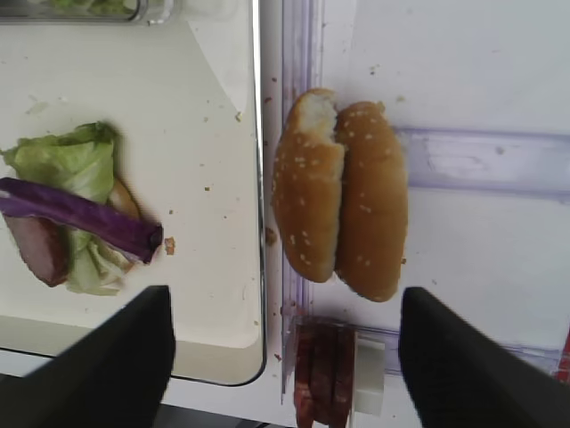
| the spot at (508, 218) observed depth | 238 millimetres |
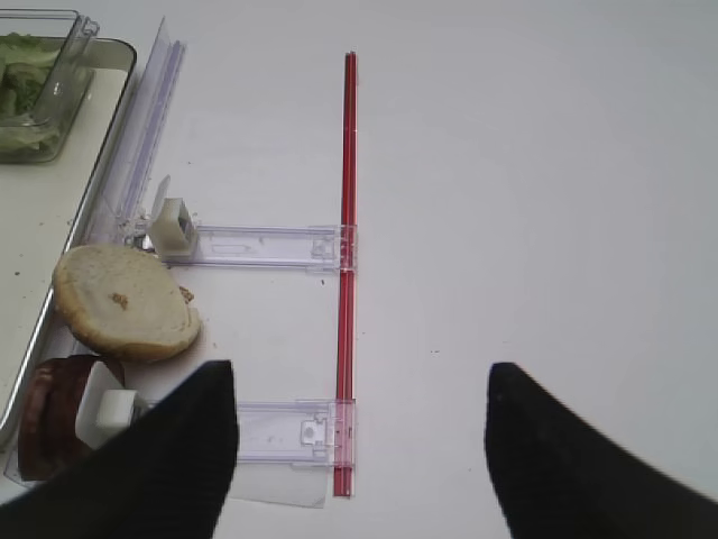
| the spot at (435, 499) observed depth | 309 millimetres |
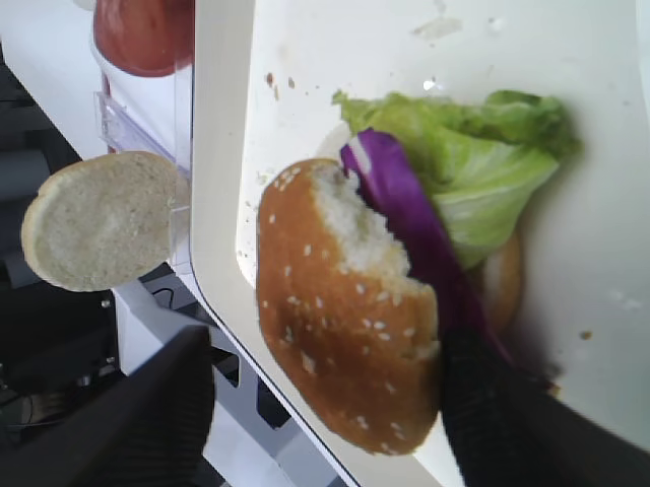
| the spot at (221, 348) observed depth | 459 millimetres |
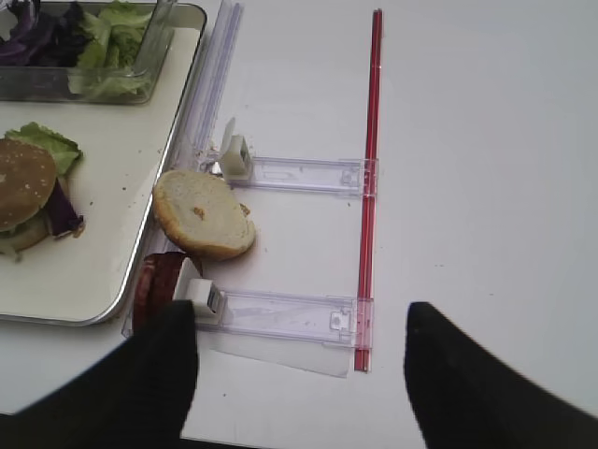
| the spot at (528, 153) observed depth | 419 millimetres |
